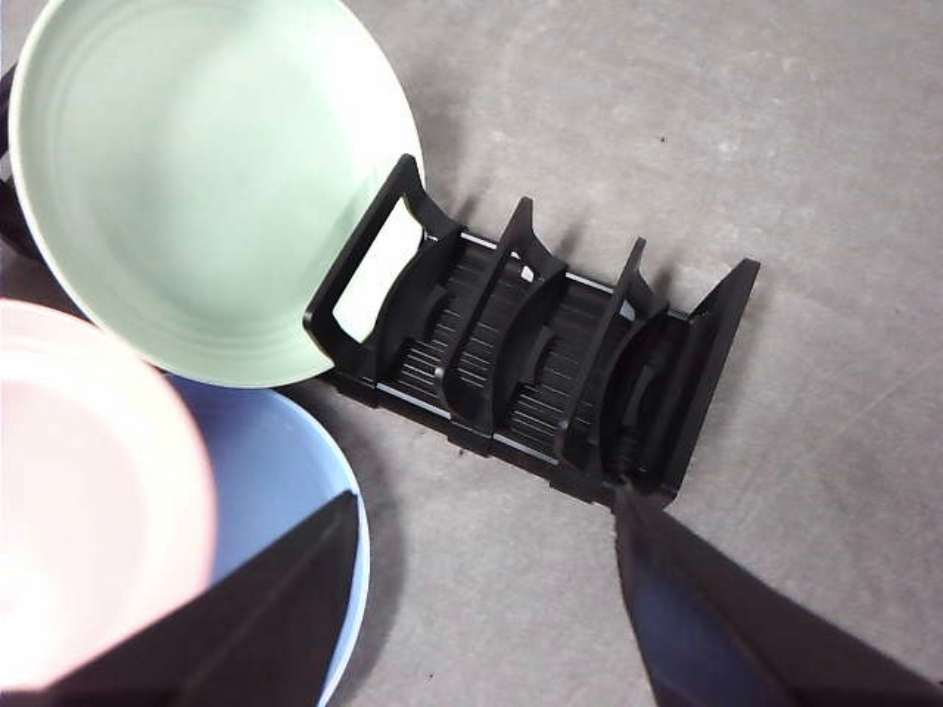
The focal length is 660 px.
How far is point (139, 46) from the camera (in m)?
0.284
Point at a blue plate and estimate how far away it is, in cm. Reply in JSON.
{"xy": [280, 467], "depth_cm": 34.6}
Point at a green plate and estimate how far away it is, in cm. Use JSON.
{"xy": [204, 146], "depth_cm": 31.6}
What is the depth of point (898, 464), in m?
0.344
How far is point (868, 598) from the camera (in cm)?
32.0
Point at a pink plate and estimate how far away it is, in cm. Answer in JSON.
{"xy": [106, 479], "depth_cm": 29.6}
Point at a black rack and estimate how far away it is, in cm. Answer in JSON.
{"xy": [562, 374], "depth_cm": 36.2}
